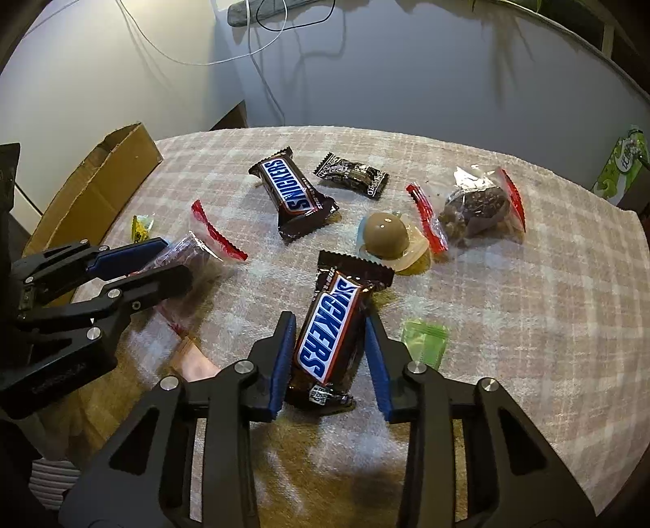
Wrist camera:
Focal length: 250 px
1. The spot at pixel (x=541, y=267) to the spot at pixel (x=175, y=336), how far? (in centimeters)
25.0
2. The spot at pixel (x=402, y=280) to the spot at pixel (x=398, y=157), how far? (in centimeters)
11.2
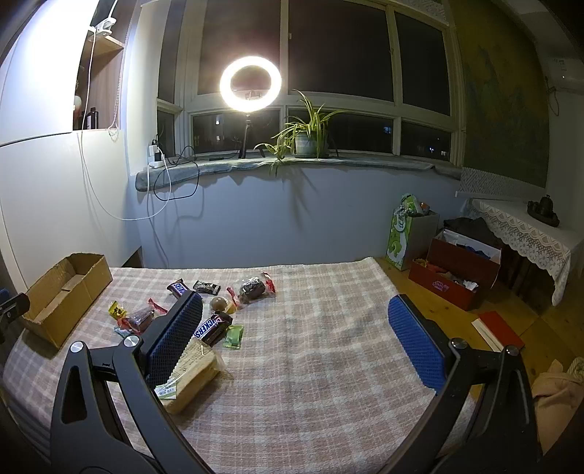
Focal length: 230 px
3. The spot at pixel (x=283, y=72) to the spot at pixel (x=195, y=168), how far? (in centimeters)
105.1
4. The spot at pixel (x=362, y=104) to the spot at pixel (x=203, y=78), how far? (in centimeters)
117.0
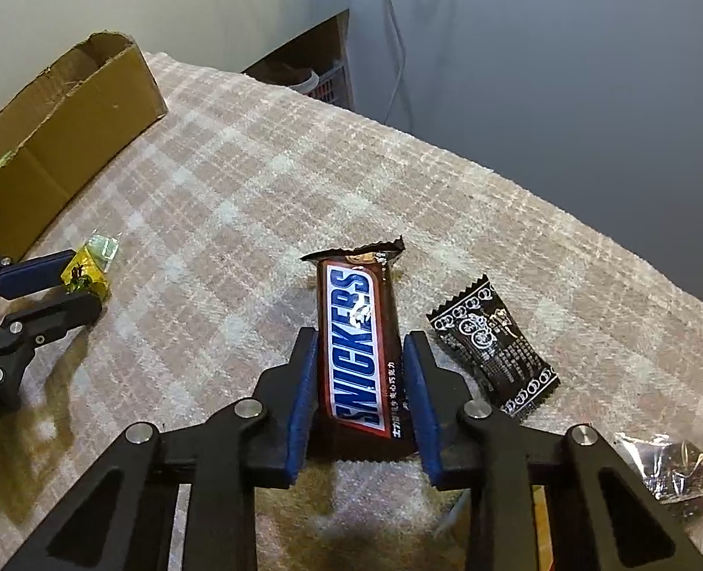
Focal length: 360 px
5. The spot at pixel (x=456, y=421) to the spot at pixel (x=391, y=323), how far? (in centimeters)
4.4
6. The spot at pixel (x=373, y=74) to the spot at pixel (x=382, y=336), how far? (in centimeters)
70.5
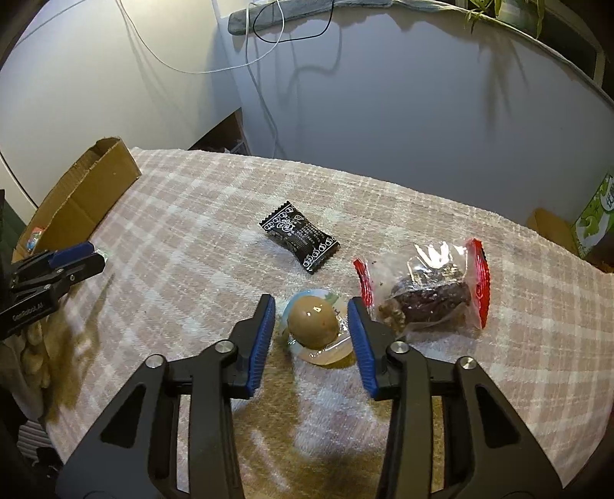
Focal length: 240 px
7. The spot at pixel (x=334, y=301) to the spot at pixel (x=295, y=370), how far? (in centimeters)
4.5
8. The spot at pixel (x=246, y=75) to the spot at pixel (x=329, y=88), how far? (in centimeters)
26.0
